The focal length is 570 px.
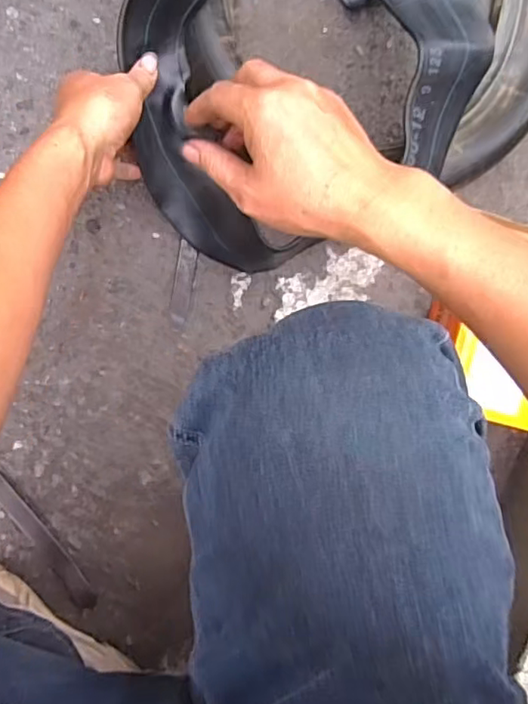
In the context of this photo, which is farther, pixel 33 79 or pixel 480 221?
pixel 33 79

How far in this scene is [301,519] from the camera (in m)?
0.26

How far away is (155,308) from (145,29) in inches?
10.11

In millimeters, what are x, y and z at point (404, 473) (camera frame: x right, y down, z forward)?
(58, 50, 251)

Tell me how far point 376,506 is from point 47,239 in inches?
8.85

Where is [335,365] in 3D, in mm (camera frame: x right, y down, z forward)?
(30, 5, 255)

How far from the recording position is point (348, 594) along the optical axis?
26.2 centimetres

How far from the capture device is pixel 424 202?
12.17 inches

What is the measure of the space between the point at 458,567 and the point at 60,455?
42.4 centimetres

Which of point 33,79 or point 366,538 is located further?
point 33,79

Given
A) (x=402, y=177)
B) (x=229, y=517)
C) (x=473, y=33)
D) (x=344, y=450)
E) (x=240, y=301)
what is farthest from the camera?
(x=240, y=301)

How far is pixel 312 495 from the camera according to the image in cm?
25.3

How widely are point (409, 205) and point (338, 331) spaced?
9.1 cm

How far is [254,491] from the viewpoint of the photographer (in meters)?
0.27

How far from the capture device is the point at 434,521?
26.0 cm

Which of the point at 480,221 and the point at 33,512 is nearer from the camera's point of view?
the point at 480,221

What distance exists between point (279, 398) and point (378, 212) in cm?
12.2

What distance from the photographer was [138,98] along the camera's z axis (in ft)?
1.31

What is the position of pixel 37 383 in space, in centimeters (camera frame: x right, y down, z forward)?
(-22.9, 3.1, 57.3)

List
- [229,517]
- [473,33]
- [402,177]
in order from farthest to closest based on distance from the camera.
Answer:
[473,33] > [402,177] > [229,517]

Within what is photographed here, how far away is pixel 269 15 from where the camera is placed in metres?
0.55

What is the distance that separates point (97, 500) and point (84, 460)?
44 millimetres

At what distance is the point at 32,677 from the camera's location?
1.215ft
